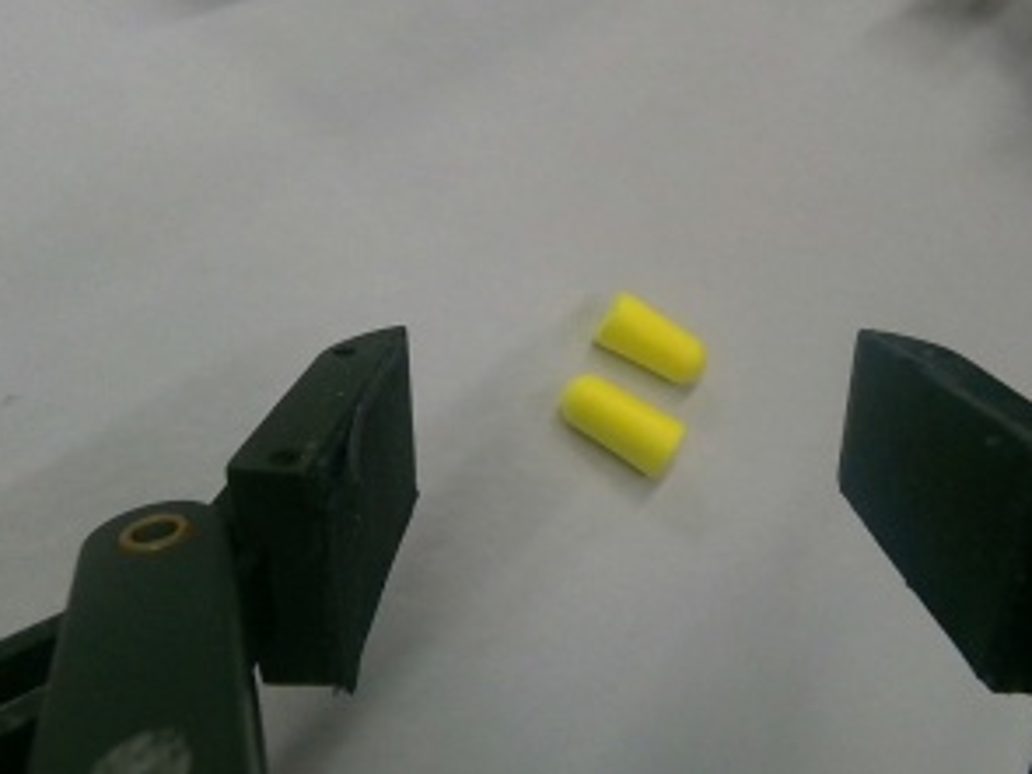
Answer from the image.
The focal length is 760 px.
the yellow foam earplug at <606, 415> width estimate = 0.011m
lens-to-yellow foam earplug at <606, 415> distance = 0.151m
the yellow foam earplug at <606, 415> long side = 0.025m
